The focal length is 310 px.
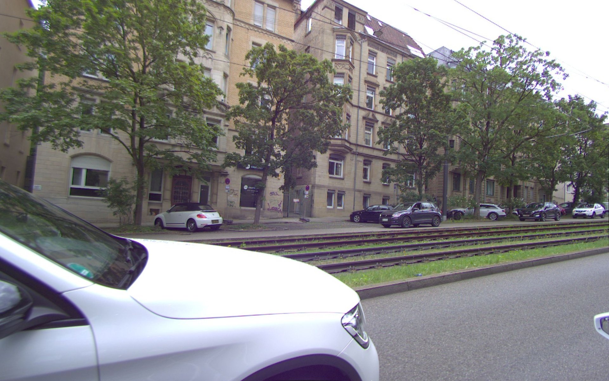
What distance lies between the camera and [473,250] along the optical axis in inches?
344

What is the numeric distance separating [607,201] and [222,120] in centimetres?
5371

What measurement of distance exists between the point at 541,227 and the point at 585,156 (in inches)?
1350

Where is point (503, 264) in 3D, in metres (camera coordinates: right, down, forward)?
(4.18, 1.45, 6.63)

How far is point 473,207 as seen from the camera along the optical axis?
28508 mm

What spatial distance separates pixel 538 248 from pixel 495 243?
1064 mm

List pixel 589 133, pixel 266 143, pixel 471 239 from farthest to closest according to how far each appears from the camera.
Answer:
1. pixel 589 133
2. pixel 266 143
3. pixel 471 239

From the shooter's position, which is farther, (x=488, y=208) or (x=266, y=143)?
(x=488, y=208)

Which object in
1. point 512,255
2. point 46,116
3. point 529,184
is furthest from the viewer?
point 529,184

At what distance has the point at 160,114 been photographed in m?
13.1

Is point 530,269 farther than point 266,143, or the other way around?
point 266,143

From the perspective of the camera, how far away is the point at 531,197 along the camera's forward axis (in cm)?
4590

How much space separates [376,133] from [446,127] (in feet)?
18.2

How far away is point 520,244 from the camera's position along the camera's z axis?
9.88 m

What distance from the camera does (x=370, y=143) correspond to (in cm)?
3033

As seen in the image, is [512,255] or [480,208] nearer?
[512,255]

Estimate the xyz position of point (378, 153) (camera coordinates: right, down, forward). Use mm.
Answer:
(7067, -3726, 30727)

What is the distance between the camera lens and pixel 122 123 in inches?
492

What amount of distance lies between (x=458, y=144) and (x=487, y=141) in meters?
3.05

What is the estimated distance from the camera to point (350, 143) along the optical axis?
94.7 ft

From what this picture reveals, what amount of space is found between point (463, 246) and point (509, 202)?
2724cm

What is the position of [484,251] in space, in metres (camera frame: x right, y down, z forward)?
(4.87, 1.55, 8.57)

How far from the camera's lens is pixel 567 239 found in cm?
1107
